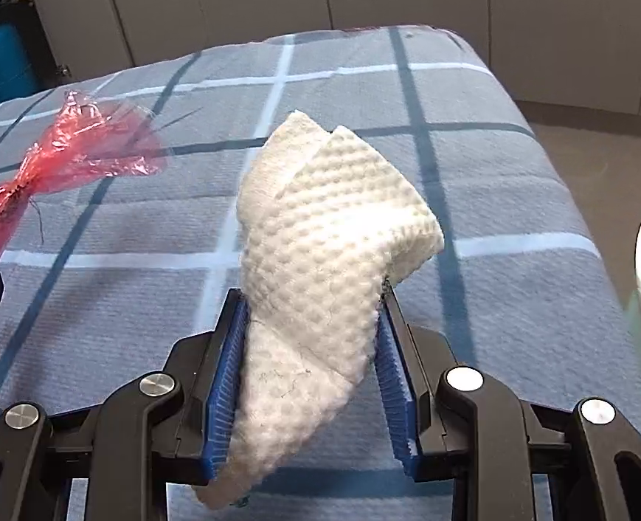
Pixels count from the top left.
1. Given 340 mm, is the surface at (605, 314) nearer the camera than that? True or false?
true
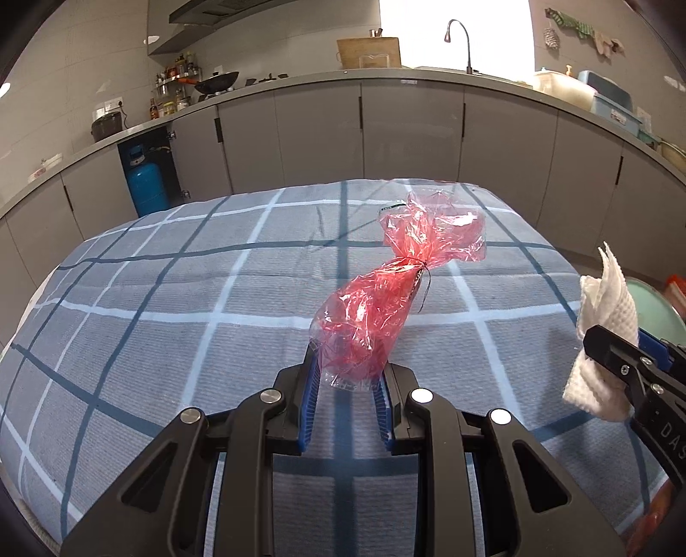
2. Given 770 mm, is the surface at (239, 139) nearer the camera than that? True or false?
false
